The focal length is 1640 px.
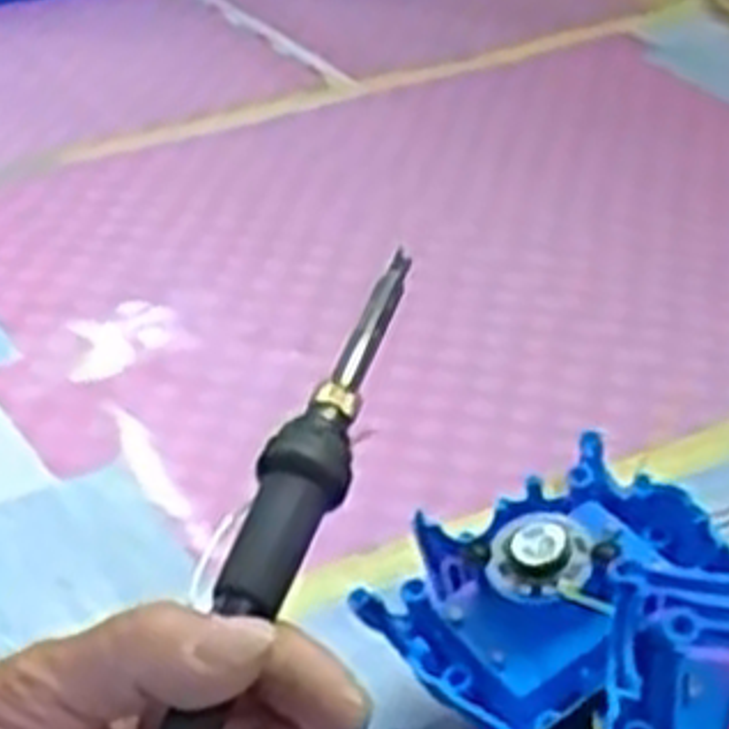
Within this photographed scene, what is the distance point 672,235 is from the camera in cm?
75.1

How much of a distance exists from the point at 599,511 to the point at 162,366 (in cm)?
23.6

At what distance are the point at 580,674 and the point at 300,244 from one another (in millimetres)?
335

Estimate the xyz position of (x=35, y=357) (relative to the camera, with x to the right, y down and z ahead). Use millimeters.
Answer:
(-126, -3, 623)

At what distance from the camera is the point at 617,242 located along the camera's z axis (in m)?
0.760

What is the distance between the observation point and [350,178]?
732mm

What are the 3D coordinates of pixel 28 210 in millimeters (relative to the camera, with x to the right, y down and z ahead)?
(-151, -69, 731)

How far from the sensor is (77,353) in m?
0.626

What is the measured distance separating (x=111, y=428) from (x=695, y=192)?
321 millimetres

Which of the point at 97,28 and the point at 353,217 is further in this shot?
the point at 97,28

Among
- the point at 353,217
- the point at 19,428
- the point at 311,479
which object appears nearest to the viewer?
the point at 311,479

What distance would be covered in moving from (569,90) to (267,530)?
47.5cm

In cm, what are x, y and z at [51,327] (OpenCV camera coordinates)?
(-12.3, -1.4, 63.8)

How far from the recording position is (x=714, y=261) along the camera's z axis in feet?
2.376

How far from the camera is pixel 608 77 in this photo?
83.9 centimetres

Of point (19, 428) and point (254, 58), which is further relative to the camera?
point (254, 58)

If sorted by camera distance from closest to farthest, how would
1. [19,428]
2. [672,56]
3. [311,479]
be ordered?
1. [311,479]
2. [19,428]
3. [672,56]

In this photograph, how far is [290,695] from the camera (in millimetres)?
360

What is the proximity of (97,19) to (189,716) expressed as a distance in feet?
2.000

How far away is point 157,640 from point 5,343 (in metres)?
0.299

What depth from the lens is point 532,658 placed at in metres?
0.401

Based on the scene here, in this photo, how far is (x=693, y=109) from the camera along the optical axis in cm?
81.5
